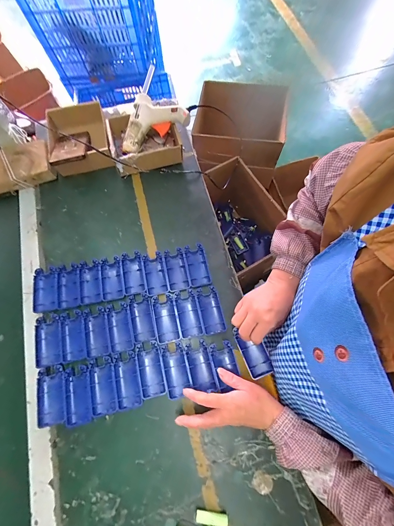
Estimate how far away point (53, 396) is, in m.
0.412
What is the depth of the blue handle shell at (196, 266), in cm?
50.0
